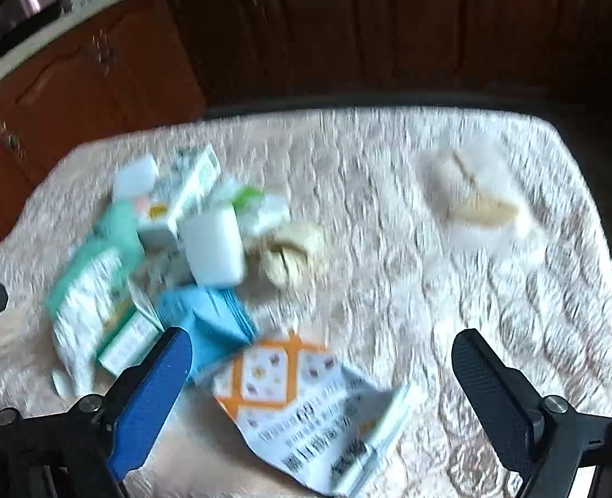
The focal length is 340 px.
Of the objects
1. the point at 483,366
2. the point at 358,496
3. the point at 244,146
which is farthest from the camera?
the point at 244,146

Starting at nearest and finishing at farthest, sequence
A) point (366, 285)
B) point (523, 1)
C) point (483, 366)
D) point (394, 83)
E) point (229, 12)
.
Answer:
point (483, 366)
point (366, 285)
point (523, 1)
point (229, 12)
point (394, 83)

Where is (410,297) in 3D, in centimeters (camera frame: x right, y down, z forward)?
(6.9, 3.2, 21.7)

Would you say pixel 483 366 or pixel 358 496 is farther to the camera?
pixel 358 496

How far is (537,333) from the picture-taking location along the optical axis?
17.4cm

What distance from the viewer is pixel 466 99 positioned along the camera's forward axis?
1204 mm

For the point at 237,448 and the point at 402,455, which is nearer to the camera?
the point at 402,455

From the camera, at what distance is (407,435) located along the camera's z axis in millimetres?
162

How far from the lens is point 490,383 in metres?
0.078

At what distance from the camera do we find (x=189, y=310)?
0.204m

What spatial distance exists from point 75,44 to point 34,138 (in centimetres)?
31.2

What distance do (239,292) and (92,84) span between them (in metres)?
0.969

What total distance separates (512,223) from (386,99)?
4.076ft

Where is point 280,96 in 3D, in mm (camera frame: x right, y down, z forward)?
(-112, -656, 1368)

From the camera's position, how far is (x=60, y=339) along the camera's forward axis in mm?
193

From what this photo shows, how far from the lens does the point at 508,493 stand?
12.3 centimetres

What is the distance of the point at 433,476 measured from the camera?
14.2 cm

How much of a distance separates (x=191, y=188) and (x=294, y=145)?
0.125 m

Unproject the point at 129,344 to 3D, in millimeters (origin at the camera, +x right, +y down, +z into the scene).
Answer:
(-113, 62, 193)

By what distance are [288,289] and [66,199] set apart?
43.2 cm

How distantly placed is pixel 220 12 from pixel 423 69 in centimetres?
82.0

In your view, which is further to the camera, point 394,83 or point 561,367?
point 394,83

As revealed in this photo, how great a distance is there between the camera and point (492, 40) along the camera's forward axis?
0.959 m
